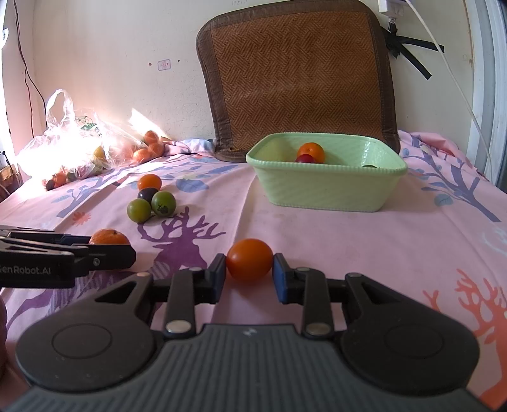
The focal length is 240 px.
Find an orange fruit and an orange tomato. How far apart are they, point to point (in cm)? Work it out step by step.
Orange fruit: at (312, 149), depth ≈ 32.6 cm
Orange tomato: at (249, 260), depth ≈ 13.9 cm
Offset across the image ≈ 14.5 cm
Depth offset = 32.6 - 13.9 = 18.7 cm
Total distance = √(offset across the image² + depth offset²) = √(14.5² + 18.7²) = 23.7 cm
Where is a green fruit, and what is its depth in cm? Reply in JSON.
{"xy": [138, 209], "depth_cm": 23.7}
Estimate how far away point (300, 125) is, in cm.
45.7
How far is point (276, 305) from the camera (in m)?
0.143
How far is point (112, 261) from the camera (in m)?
0.145
